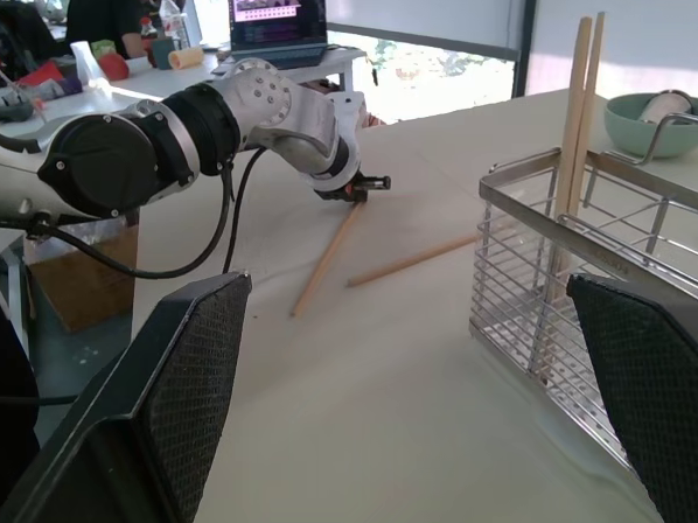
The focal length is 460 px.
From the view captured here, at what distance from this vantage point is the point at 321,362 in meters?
0.359

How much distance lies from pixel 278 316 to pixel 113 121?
201mm

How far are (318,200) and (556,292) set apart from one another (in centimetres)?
34.6

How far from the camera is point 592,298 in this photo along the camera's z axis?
0.311 feet

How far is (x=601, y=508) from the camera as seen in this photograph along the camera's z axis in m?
0.258

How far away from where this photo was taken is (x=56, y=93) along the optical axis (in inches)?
49.77

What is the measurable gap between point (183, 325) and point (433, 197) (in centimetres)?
50.9

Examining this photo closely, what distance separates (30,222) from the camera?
11.01 inches

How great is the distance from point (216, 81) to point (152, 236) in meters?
0.236

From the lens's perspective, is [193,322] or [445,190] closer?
[193,322]

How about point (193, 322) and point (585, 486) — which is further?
point (585, 486)

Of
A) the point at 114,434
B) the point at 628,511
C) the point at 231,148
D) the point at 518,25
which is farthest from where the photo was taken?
the point at 518,25

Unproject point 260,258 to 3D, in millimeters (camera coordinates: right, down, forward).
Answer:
(-91, -3, 478)

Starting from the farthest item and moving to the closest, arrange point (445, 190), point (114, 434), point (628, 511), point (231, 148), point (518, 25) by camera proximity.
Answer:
point (518, 25) → point (445, 190) → point (231, 148) → point (628, 511) → point (114, 434)

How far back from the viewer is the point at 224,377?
8.4 cm

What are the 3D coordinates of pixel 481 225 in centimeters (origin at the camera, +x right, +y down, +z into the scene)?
(8.8, -2.4, 30.7)

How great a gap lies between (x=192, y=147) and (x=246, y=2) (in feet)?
4.242

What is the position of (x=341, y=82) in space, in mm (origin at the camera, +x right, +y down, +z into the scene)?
(-23, -565, 1445)

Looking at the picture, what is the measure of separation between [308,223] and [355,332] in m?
0.183

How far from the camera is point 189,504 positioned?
6.8 centimetres

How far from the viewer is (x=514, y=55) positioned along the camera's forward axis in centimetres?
114.7

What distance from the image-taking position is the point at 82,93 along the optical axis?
1303 millimetres
